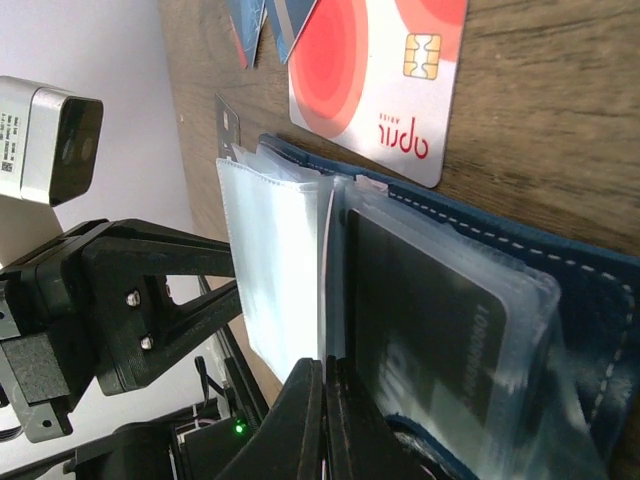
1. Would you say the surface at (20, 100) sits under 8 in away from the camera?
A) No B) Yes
B
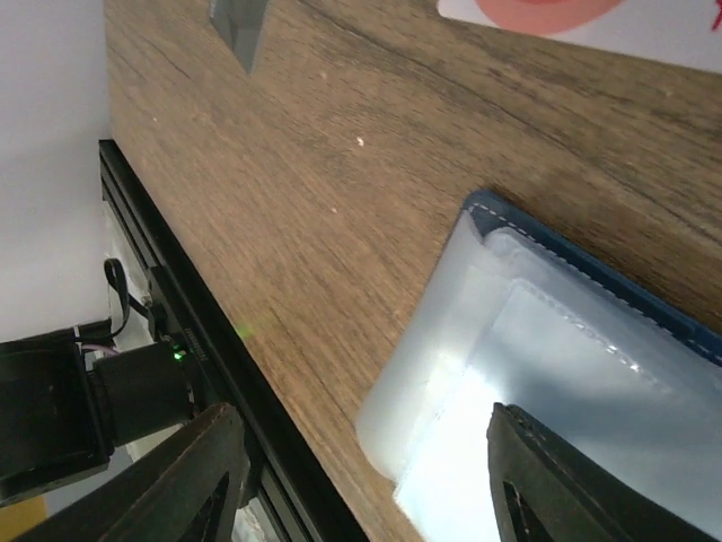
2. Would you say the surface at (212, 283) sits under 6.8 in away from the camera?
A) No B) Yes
A
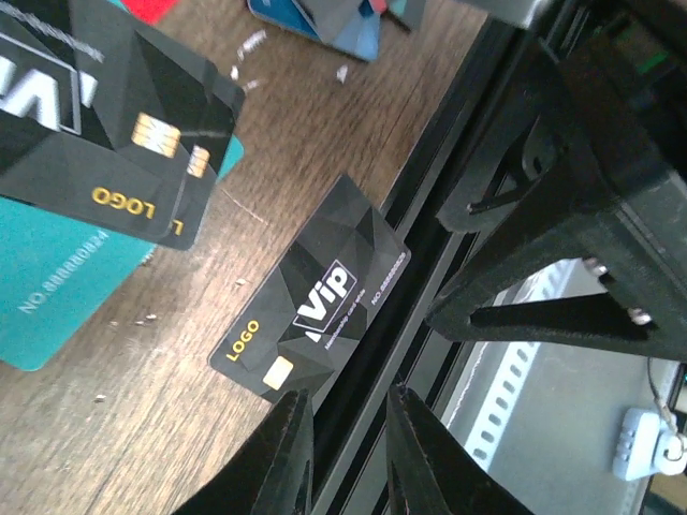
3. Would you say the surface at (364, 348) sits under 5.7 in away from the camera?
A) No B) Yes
A
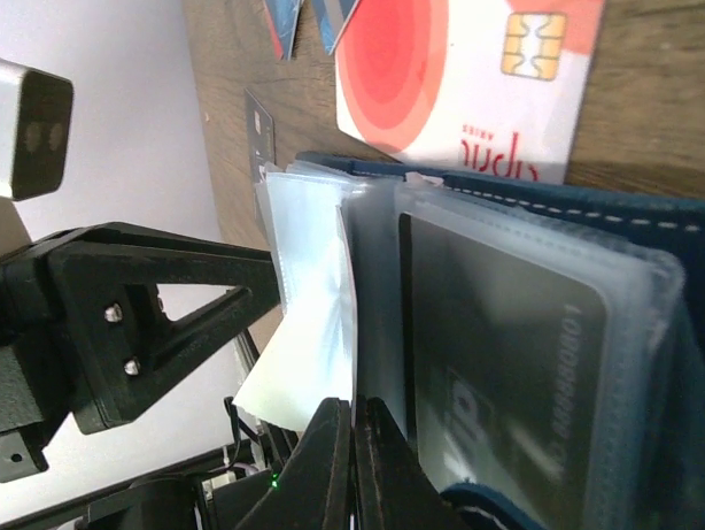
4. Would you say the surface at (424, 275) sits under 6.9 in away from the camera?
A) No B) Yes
B
